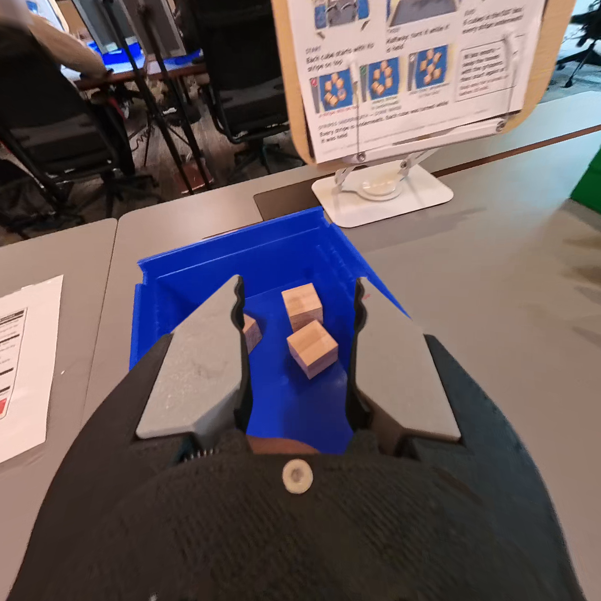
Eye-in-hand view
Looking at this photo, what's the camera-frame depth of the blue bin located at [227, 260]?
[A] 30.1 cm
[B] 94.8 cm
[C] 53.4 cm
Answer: A
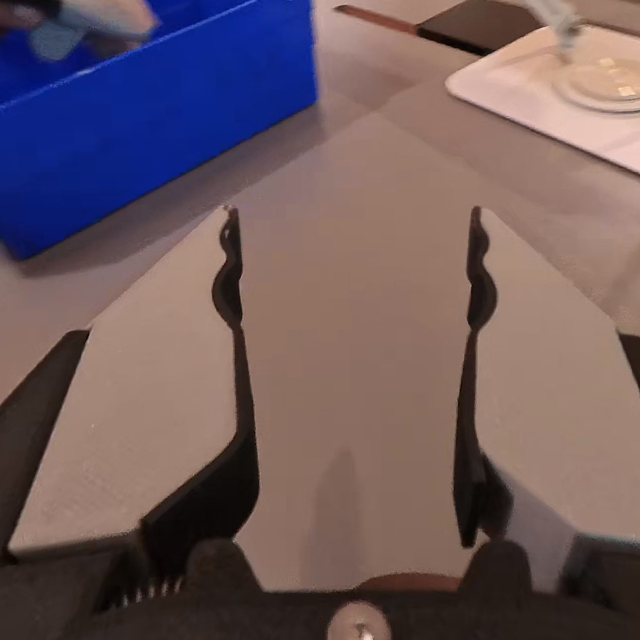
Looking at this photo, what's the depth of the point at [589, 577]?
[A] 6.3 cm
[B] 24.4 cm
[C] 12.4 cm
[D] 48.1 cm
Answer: A
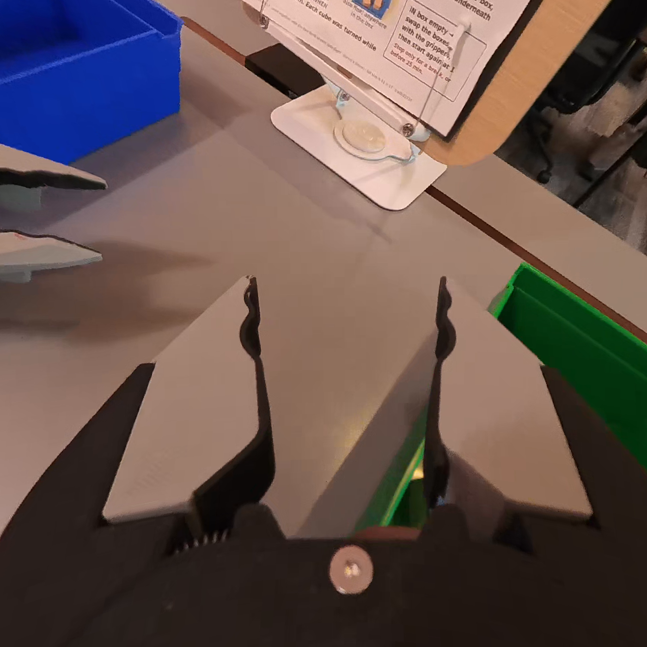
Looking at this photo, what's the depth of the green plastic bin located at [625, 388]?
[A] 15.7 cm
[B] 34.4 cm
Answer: B
